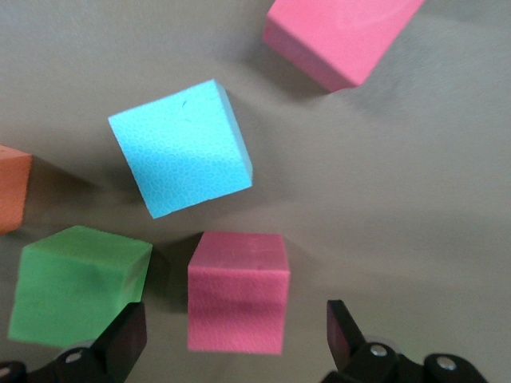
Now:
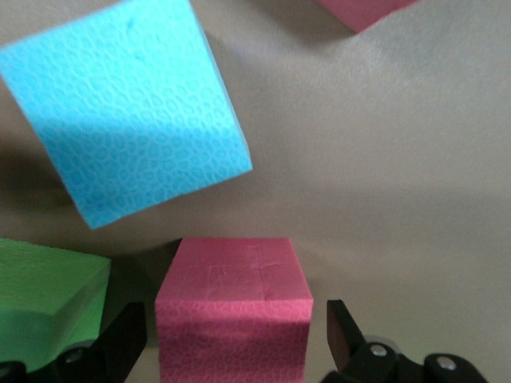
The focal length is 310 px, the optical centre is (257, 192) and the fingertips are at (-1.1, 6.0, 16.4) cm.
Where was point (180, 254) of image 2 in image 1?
[202, 240]
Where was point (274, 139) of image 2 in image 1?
[272, 163]
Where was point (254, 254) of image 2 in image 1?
[254, 243]
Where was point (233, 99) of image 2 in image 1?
[244, 134]
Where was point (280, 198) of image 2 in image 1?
[275, 205]
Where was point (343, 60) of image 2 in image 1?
[321, 109]
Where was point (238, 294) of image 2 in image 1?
[241, 266]
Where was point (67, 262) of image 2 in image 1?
[125, 243]
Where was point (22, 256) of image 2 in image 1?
[97, 238]
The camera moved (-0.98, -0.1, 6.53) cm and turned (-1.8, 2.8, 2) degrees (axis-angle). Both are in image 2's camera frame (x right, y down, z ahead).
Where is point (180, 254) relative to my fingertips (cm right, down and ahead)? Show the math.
Same point in image 1: (202, 240)
Lens distortion: small
With the camera's turn undone = (202, 240) rotated by (1.8, -2.8, -2) degrees = (188, 233)
Parallax in y = 233 - 254 = -21 px
Pixels from centre = 233 - 192 = 41 px
Depth = (focal length * move down - pixels from centre * move ahead) / parallax = (310 * (-0.1) - 41 * 6.53) / (-21) = (-31 - 267.73) / (-21) = -298.73 / (-21) = 14.2 cm
Right of the camera = (x - centre x) * depth / focal length = (180 - 257) * 14.2 / 310 = -3.5 cm
Down from the camera = (y - centre y) * depth / focal length = (254 - 192) * 14.2 / 310 = 2.8 cm
Offset = (right, down, depth) - fingertips = (-3.5, 2.8, 14.2) - (-1.1, 6.0, 16.4) = (-2.4, -3.2, -2.2) cm
Would closing now pinch that exact spot? no
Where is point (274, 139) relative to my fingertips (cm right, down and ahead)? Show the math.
Same point in image 1: (272, 163)
Lens distortion: small
With the camera's turn undone = (272, 163) rotated by (1.8, -2.8, -2) degrees = (256, 153)
Parallax in x = 256 - 274 = -18 px
Pixels from centre = 256 - 257 = -1 px
Depth = (focal length * move right - pixels from centre * move ahead) / parallax = (310 * (-0.98) - (-1) * 6.53) / (-18) = (-303.8 - (-6.53)) / (-18) = -297.27 / (-18) = 16.5 cm
Right of the camera = (x - centre x) * depth / focal length = (274 - 257) * 16.5 / 310 = 0.9 cm
Down from the camera = (y - centre y) * depth / focal length = (139 - 192) * 16.5 / 310 = -2.8 cm
Offset = (right, down, depth) - fingertips = (0.9, -2.8, 16.5) - (-1.1, 6.0, 16.4) = (2.0, -8.8, 0.1) cm
Would closing now pinch that exact spot? no
